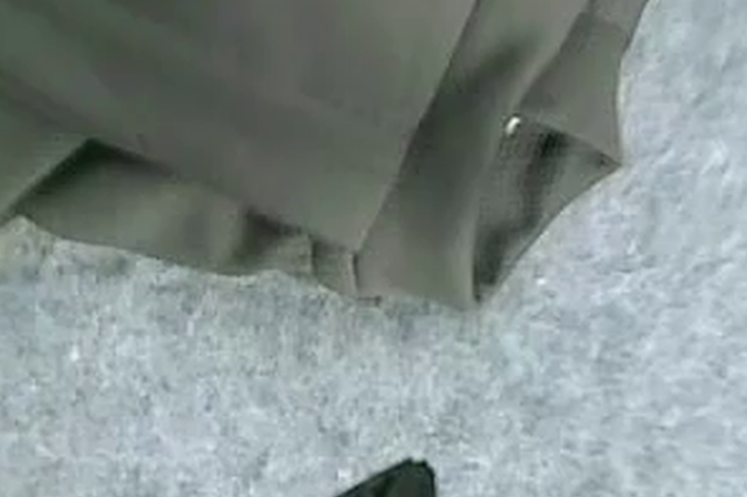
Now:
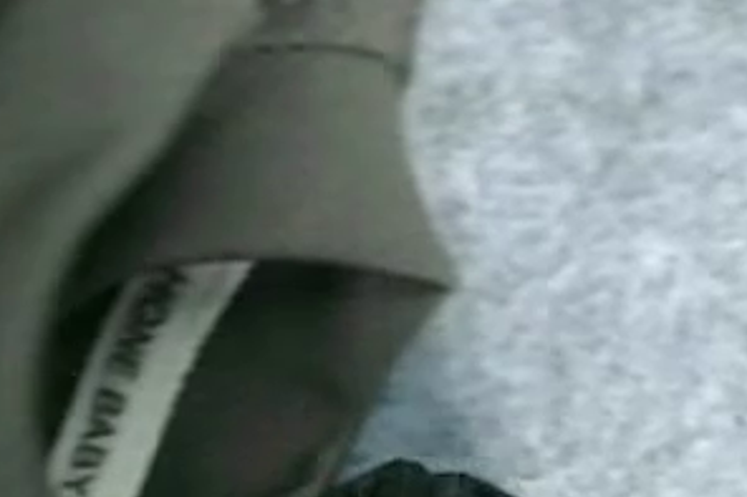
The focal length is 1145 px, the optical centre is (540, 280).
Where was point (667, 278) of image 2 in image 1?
[724, 166]
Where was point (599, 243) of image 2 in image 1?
[689, 140]
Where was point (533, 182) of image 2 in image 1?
[658, 100]
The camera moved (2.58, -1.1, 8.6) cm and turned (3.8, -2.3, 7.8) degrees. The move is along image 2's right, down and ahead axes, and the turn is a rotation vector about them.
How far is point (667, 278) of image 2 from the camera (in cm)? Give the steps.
Same point in image 1: (724, 166)
Lens distortion: small
Corrected for the turn = (724, 166) rotated by (-3.8, 2.3, -7.8) degrees = (758, 214)
Parallax in x = 758 - 667 = 91 px
Pixels from centre = 758 - 540 = 218 px
Depth = (focal length × move right - pixels from centre × move ahead) / parallax = (1145 × 2.58 - 218 × 8.6) / 91 = (2954.1 - 1874.8) / 91 = 1079.3 / 91 = 11.9 cm
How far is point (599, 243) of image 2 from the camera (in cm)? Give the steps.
Same point in image 1: (689, 140)
Lens distortion: small
Corrected for the turn = (689, 140) rotated by (-3.8, 2.3, -7.8) degrees = (719, 194)
Parallax in x = 719 - 599 = 120 px
Pixels from centre = 719 - 540 = 179 px
Depth = (focal length × move right - pixels from centre × move ahead) / parallax = (1145 × 2.58 - 179 × 8.6) / 120 = (2954.1 - 1539.4) / 120 = 1414.7 / 120 = 11.8 cm
